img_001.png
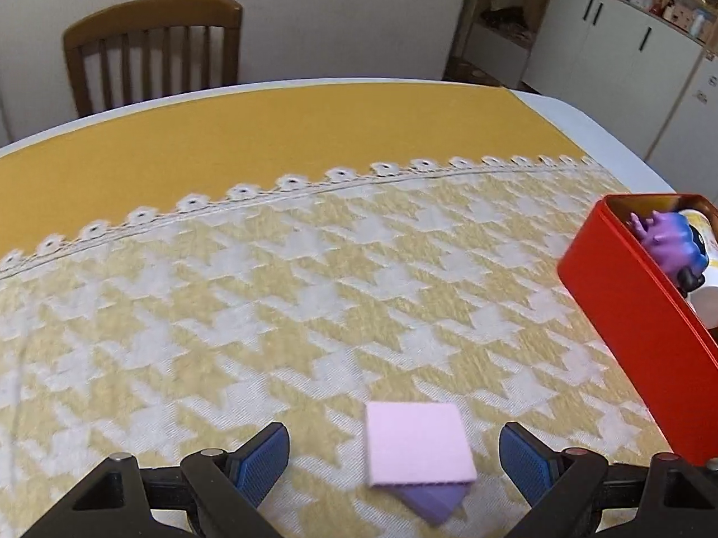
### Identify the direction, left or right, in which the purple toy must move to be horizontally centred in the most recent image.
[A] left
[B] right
[A]

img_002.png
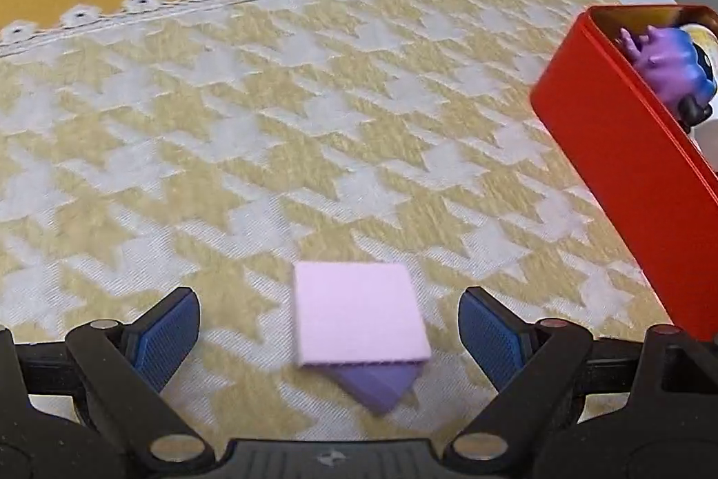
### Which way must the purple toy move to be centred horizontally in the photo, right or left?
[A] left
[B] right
[A]

